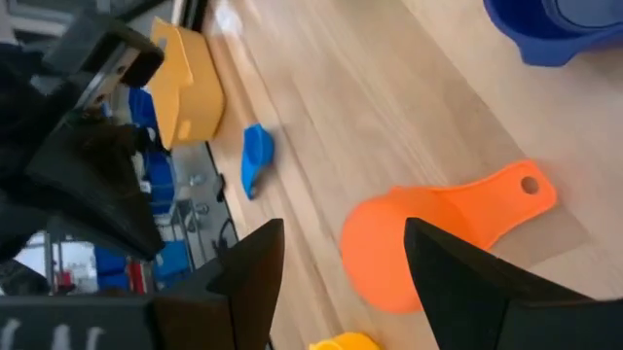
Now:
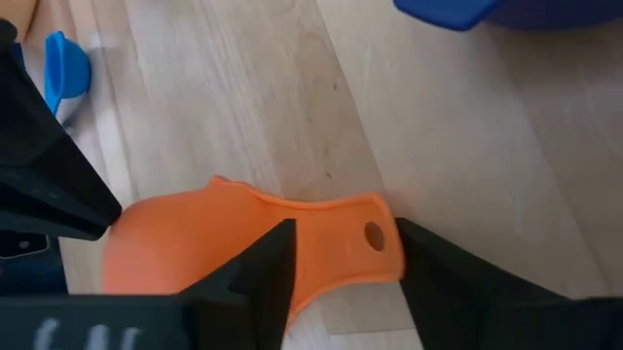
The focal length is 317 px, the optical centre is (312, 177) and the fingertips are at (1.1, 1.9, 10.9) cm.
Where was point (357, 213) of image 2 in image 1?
[514, 175]
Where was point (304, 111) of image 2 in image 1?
[456, 130]
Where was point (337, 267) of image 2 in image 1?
[507, 216]
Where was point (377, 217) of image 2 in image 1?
[529, 172]
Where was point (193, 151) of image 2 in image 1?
[370, 176]
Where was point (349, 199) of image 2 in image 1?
[506, 168]
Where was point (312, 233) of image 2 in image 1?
[483, 200]
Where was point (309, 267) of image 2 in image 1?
[485, 223]
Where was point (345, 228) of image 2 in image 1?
[506, 188]
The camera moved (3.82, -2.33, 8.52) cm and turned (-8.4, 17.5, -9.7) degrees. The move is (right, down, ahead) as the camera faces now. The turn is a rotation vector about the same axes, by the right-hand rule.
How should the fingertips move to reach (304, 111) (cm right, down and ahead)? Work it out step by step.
Match in image 1: (456, 130)
Lens distortion: small
Corrected for the turn = (456, 130) rotated by (8.4, -17.5, 9.7) degrees = (362, 103)
Disparity in x = 362 − 304 = 58 px
Pixels from centre = 362 − 312 = 50 px
Depth = (focal length × move right − pixels from centre × move ahead) ÷ disparity = (317 × 3.82 − 50 × 8.52) ÷ 58 = (1210.94 − 426) ÷ 58 = 784.94 ÷ 58 = 13.5 cm
Right of the camera = (x − centre x) × depth ÷ focal length = (304 − 312) × 13.5 ÷ 317 = -0.3 cm
Down from the camera = (y − centre y) × depth ÷ focal length = (111 − 177) × 13.5 ÷ 317 = -2.8 cm
From the fingertips = (right, down, depth) − fingertips = (-0.3, -2.8, 13.5) − (1.1, 1.9, 10.9) = (-1.4, -4.7, 2.6) cm
Between the fingers? no
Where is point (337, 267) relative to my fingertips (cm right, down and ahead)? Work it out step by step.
Match in image 1: (507, 216)
Lens distortion: small
Corrected for the turn = (507, 216) rotated by (8.4, -17.5, 9.7) degrees = (386, 188)
Disparity in y = 188 − 267 = -79 px
Pixels from centre = 188 − 177 = 11 px
Depth = (focal length × move down − pixels from centre × move ahead) ÷ disparity = (317 × (-2.33) − 11 × 8.52) ÷ (-79) = (-738.61 − 93.72) ÷ (-79) = -832.33 ÷ (-79) = 10.5 cm
Right of the camera = (x − centre x) × depth ÷ focal length = (337 − 312) × 10.5 ÷ 317 = 0.8 cm
Down from the camera = (y − centre y) × depth ÷ focal length = (267 − 177) × 10.5 ÷ 317 = 3.0 cm
From the fingertips = (right, down, depth) − fingertips = (0.8, 3.0, 10.5) − (1.1, 1.9, 10.9) = (-0.3, 1.1, -0.4) cm
Between the fingers? yes
